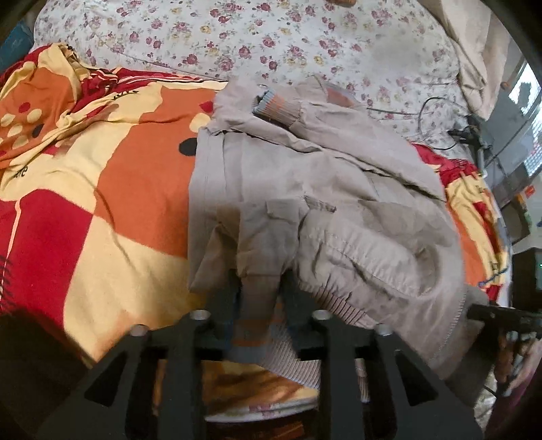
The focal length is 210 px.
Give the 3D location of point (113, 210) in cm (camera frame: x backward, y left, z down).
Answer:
(-14.9, 12.8, -1.0)

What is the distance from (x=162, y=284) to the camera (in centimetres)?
13.7

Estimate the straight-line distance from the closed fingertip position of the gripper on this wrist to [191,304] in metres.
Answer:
0.057

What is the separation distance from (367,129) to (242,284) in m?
0.340

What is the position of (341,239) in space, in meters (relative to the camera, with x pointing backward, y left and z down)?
(-0.125, -0.050, 0.011)

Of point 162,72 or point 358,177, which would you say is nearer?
point 358,177

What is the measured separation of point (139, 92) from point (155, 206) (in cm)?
25.0

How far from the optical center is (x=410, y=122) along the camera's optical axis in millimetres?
453

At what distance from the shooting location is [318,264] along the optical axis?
121 millimetres

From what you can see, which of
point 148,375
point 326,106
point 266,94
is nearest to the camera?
point 148,375

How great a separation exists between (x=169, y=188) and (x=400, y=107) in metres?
0.612

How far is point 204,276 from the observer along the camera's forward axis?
0.135m

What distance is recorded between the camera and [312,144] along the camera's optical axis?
0.237 meters

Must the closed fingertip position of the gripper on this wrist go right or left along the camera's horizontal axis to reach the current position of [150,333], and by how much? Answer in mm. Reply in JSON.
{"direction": "left", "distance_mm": 44}

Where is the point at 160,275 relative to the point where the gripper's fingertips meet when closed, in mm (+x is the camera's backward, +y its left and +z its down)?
(-9, 75, 5)

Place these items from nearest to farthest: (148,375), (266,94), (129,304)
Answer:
1. (148,375)
2. (129,304)
3. (266,94)

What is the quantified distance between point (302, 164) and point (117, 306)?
22.5 cm

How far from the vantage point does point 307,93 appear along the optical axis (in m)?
0.363

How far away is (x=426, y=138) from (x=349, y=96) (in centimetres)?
34.9

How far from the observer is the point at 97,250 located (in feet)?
0.426

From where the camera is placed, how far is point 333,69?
0.368 m

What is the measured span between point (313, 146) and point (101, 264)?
0.253m

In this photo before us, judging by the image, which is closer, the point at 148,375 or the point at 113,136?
the point at 148,375

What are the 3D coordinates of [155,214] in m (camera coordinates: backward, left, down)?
(-0.160, 0.088, -0.006)

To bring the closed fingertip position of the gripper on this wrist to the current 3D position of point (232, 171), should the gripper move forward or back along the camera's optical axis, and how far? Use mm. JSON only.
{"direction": "forward", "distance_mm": 60}

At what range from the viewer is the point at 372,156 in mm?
252

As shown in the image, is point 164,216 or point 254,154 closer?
point 164,216
